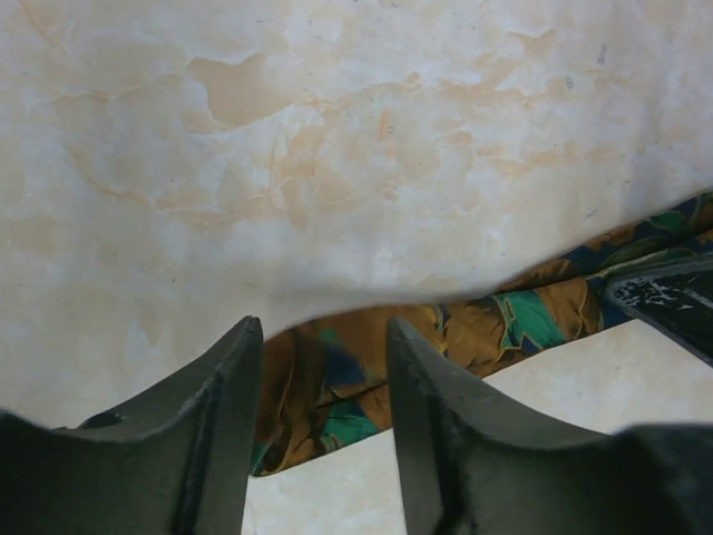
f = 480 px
The distance between the lens and the spot at pixel x=420, y=78 is 22.0 cm.
The distance between the lens and the spot at pixel x=38, y=57 is 16.6 cm.
The distance between the lens and the spot at pixel x=247, y=419 is 12.2 cm.
The distance between the lens and the spot at pixel x=331, y=357 is 20.9 cm.
